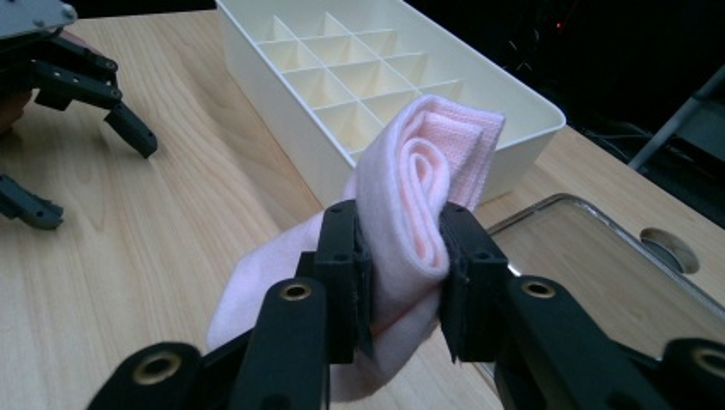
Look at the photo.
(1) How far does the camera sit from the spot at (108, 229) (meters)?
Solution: 0.246 m
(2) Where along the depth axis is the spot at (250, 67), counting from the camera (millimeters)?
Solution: 316 mm
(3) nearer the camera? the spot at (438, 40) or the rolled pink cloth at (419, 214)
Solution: the rolled pink cloth at (419, 214)
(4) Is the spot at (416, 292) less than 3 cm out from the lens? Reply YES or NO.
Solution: NO
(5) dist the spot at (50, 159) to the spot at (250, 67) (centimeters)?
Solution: 16.7 cm
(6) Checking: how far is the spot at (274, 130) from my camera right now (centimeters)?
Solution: 32.6 cm
